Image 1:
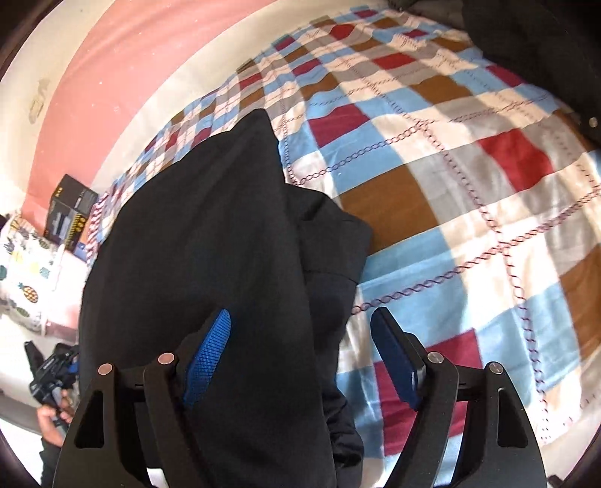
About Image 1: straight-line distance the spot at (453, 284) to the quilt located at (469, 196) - 8 centimeters
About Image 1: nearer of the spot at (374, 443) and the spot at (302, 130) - the spot at (374, 443)
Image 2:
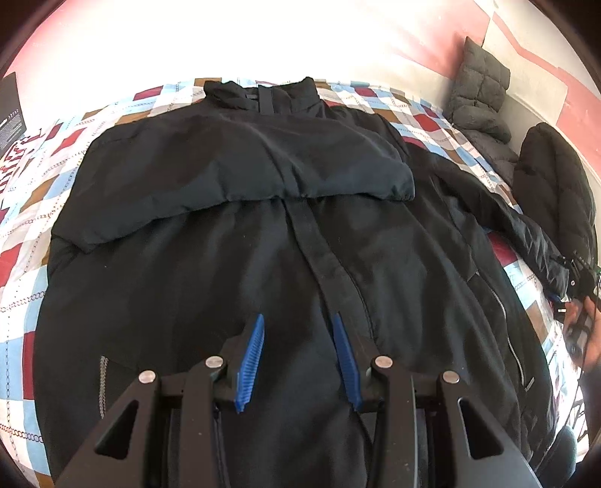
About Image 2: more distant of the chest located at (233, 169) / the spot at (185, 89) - the spot at (185, 89)
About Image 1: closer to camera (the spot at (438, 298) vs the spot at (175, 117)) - the spot at (438, 298)
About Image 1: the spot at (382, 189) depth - 19 centimeters
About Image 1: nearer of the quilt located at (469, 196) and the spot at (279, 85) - the quilt located at (469, 196)
